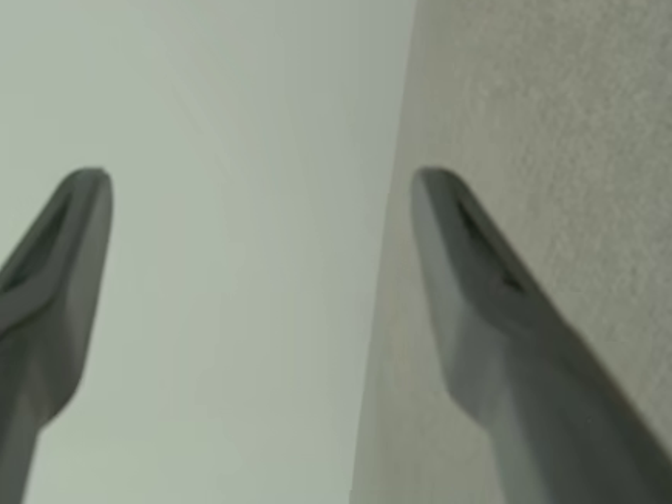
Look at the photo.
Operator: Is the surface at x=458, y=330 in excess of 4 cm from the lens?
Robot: Yes.
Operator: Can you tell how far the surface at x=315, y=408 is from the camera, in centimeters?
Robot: I'd estimate 97.9 cm.
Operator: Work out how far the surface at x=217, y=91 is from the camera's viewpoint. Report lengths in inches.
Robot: That's 26.3 in.
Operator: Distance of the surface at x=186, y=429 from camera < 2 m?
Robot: Yes.
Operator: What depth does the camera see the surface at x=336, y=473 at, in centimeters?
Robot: The depth is 107.0 cm.
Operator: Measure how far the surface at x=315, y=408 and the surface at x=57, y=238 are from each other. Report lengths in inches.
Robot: Estimated: 35.7 in.
